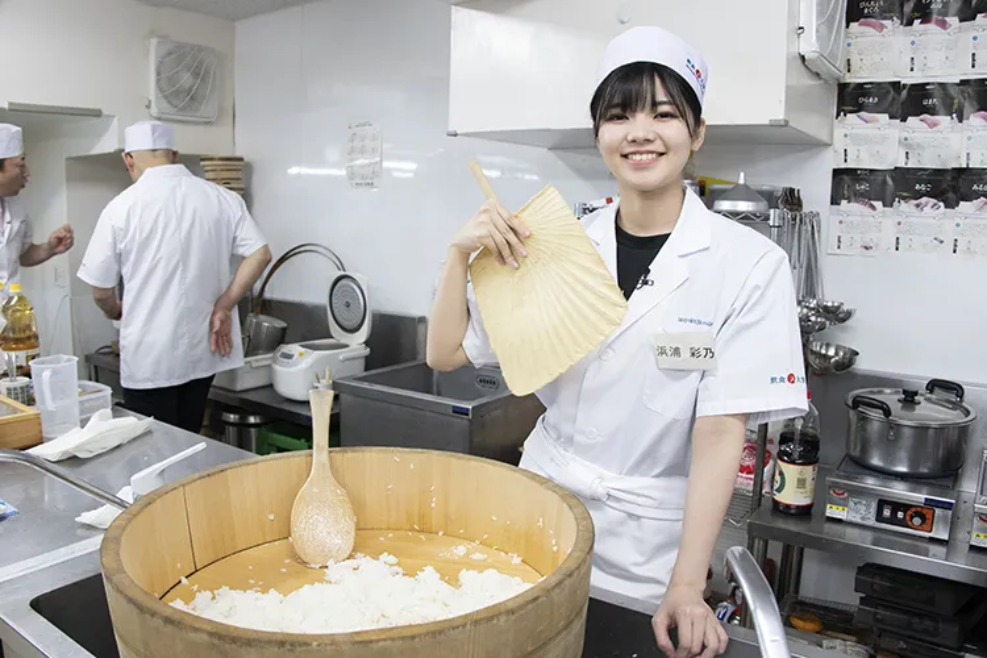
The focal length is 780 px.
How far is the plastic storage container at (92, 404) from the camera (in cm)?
200.4
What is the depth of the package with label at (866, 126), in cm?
211.5
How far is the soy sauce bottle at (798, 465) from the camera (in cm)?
188.3
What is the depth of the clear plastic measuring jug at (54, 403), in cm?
177.5
